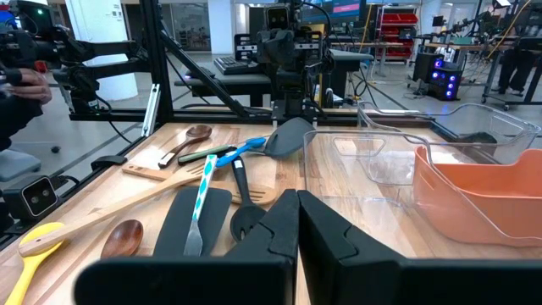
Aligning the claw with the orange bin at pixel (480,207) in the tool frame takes 221 mm right and 107 mm down.
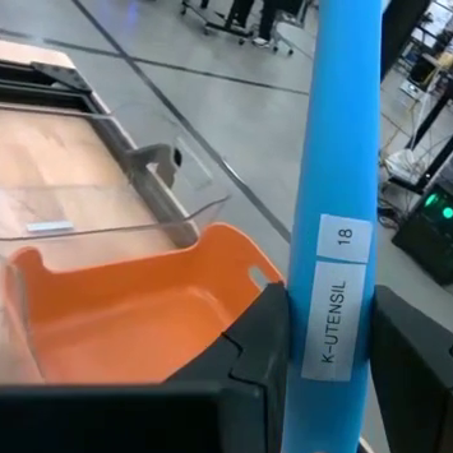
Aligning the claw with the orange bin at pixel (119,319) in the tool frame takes 154 mm left and 138 mm down.
